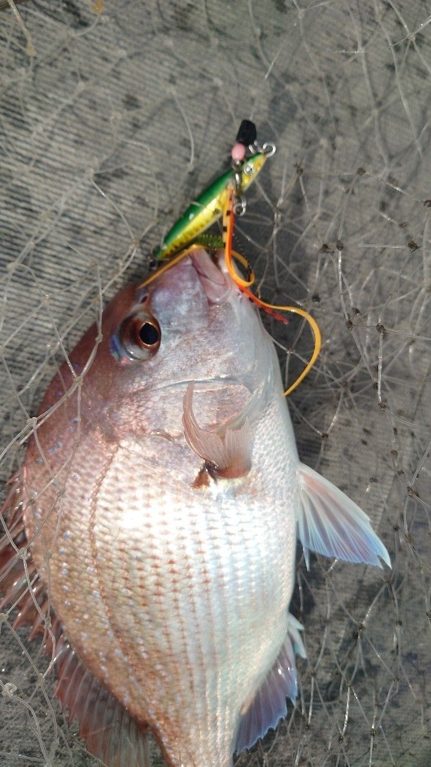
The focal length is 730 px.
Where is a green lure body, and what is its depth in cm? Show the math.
Position in the image: (207, 208)
Edges: (155, 259), (264, 152)
Span in the image = √((264 − 155)² + (259 − 152)²) = 153 px
True span ≈ 7.2 cm
Distance from the camera = focal length × true span / span in the image = 730 × 7.2 / 153 = 34.4 cm
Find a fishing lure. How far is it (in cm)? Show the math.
Position in the image: (227, 207)
Edges: (240, 124), (284, 393)
Span in the image = √((284 − 240)² + (393 − 124)²) = 273 px
True span ≈ 12.9 cm
Distance from the camera = focal length × true span / span in the image = 730 × 12.9 / 273 = 34.5 cm
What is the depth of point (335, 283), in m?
0.400
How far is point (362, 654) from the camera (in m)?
0.427
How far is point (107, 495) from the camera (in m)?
0.319
